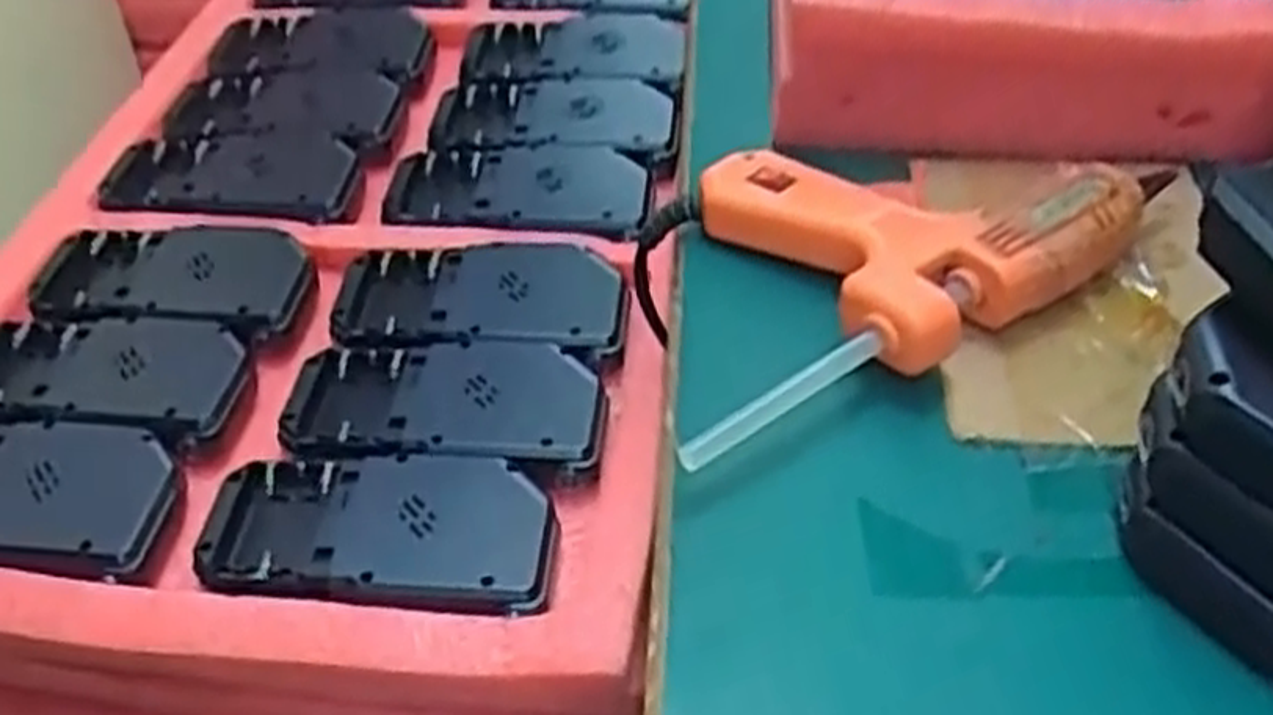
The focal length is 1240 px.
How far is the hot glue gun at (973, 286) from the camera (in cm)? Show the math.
Endpoints: (681, 465), (1176, 171)
Physical span ≈ 18.4 cm
Apparent span = √((1176 − 681)² + (465 − 171)²) = 576 px
Distance from the camera = focal length × physical span / apparent span = 1240 × 18.4 / 576 = 39.6 cm
